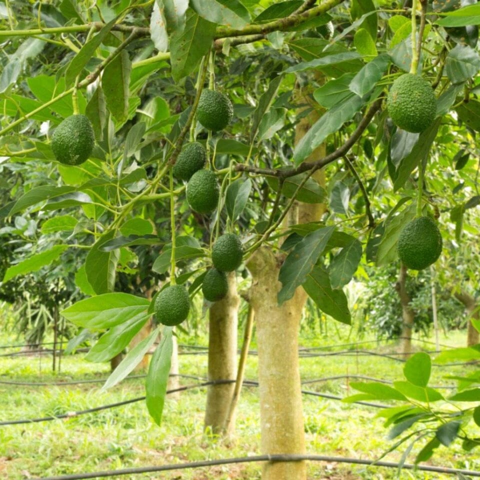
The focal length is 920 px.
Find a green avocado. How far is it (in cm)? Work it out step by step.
Pixel: (411, 103)
Endpoints: (405, 73), (418, 132)
Size in pixels = √((418 − 405)² + (132 − 73)²) = 60 px
Real size ≈ 9.2 cm
Depth = focal length × real size / size in pixels = 920 × 9.2 / 60 = 141.1 cm
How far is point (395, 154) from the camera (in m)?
1.83
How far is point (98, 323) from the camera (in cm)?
171.8
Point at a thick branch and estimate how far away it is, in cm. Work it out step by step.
Pixel: (322, 160)
Endpoints: (236, 170), (381, 104)
Size in pixels = √((381 − 236)² + (170 − 104)²) = 159 px
Real size ≈ 34.3 cm
Depth = focal length × real size / size in pixels = 920 × 34.3 / 159 = 198.5 cm
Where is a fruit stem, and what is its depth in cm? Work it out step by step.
Pixel: (172, 226)
Endpoints: (172, 166), (173, 284)
Size in pixels = √((173 − 172)² + (284 − 166)²) = 118 px
Real size ≈ 22.4 cm
Depth = focal length × real size / size in pixels = 920 × 22.4 / 118 = 174.6 cm
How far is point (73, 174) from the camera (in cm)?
225.9
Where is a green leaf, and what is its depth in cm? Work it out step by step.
Pixel: (159, 375)
Endpoints: (155, 422), (167, 326)
Size in pixels = √((167 − 155)² + (422 − 326)²) = 97 px
Real size ≈ 16.6 cm
Depth = focal length × real size / size in pixels = 920 × 16.6 / 97 = 157.4 cm
